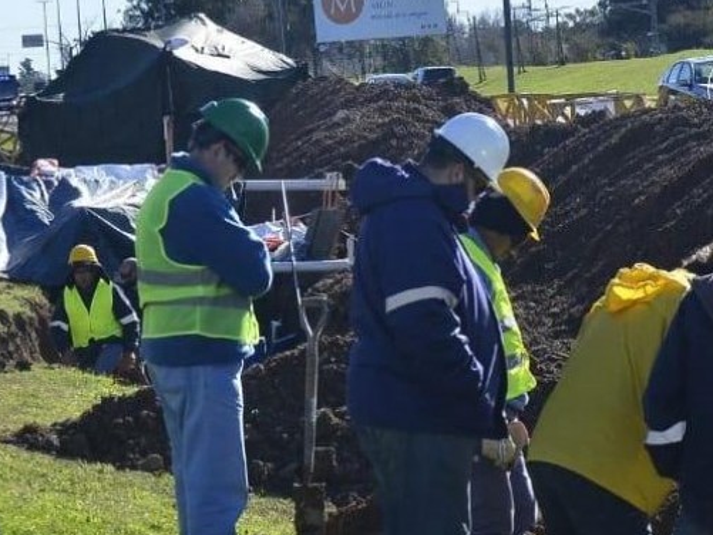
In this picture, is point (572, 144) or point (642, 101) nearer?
point (572, 144)

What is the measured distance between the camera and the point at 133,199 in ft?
85.3

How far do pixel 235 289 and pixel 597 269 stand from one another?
13142mm

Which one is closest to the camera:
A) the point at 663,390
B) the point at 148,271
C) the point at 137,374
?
the point at 663,390

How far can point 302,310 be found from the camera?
10740 millimetres

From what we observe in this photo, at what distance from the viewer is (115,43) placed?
39.7m

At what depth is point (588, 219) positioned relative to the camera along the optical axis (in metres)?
22.9

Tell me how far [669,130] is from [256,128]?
61.3 feet

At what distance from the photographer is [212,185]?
25.2 ft

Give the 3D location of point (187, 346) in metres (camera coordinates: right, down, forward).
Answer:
(-0.60, 0.28, 7.68)

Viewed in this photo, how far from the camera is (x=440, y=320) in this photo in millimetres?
6593

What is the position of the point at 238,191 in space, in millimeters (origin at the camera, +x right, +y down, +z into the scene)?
(-1021, -659, 18928)

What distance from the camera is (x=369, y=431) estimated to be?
6939mm

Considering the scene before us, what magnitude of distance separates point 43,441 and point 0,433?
0.47 meters

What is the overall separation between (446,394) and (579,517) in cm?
56

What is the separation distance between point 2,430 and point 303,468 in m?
2.88

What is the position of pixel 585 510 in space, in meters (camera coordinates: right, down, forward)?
(0.70, 0.74, 6.74)

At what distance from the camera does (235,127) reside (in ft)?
24.9

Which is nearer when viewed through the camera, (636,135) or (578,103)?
(636,135)

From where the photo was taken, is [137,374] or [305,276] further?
[305,276]

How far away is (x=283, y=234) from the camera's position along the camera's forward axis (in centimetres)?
2122

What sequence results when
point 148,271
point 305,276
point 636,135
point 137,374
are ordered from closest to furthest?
point 148,271
point 137,374
point 305,276
point 636,135

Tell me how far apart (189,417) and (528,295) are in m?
13.0
